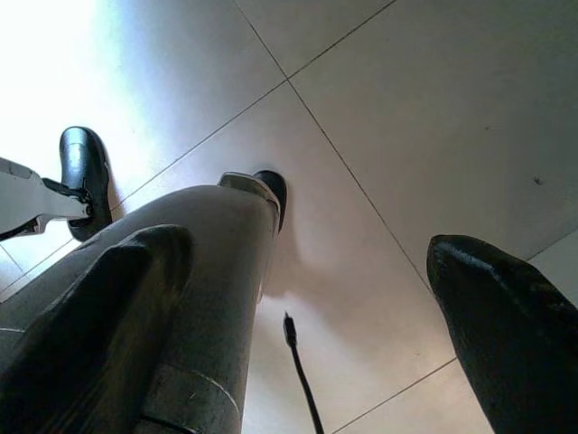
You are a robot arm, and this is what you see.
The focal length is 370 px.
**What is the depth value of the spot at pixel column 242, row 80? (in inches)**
about 21.3 inches

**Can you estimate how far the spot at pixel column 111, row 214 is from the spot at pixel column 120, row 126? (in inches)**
about 5.6 inches

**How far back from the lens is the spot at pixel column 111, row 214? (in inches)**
about 23.5 inches

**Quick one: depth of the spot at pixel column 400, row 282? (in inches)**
about 23.9 inches

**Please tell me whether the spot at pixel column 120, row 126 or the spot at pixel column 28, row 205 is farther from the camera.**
the spot at pixel column 120, row 126

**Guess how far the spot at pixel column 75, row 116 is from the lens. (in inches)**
about 22.3 inches

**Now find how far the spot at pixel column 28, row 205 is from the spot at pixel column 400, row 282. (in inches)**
about 21.0 inches

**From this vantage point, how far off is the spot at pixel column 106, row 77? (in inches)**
about 21.4 inches

